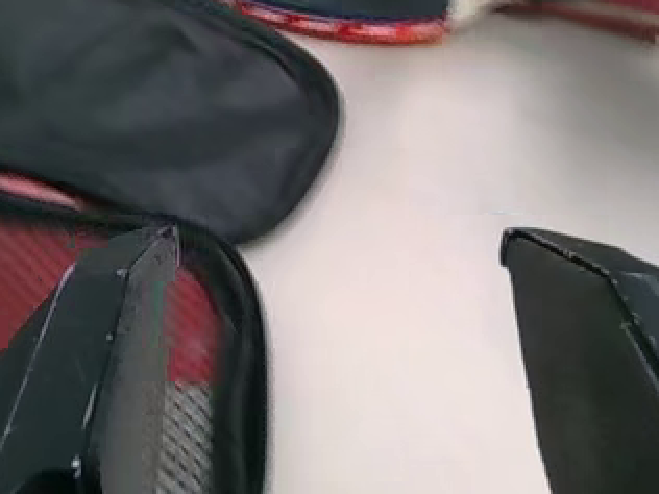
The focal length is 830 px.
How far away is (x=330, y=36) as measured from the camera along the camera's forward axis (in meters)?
0.346

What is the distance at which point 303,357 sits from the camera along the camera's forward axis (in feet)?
0.727

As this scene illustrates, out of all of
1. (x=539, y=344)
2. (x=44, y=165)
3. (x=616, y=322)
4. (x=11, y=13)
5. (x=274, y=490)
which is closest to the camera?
(x=616, y=322)

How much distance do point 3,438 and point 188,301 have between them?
0.160 m

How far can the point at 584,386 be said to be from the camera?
84 millimetres

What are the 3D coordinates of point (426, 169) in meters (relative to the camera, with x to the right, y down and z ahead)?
(0.033, -0.027, 0.291)

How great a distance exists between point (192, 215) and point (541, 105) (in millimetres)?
159

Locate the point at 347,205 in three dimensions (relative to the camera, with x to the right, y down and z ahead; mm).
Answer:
(5, -14, 270)

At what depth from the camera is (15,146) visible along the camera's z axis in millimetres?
251

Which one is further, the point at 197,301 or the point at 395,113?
the point at 395,113

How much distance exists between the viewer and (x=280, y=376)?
21.6 centimetres

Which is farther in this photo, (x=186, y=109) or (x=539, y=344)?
(x=186, y=109)

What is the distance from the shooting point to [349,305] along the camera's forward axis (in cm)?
23.8

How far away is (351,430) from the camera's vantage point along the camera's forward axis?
0.208 m

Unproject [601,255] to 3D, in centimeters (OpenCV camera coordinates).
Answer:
(2.8, 0.1, 8.8)

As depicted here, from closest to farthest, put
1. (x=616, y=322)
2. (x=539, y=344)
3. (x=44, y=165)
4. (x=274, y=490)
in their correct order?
1. (x=616, y=322)
2. (x=539, y=344)
3. (x=274, y=490)
4. (x=44, y=165)

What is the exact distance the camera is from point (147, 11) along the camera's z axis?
327 millimetres

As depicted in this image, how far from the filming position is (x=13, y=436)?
63mm

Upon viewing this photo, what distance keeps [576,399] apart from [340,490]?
0.396 ft

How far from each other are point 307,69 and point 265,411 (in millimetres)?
154

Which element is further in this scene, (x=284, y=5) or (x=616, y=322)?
(x=284, y=5)

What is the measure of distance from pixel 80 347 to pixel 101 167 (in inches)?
7.51

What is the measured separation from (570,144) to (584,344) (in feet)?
0.805
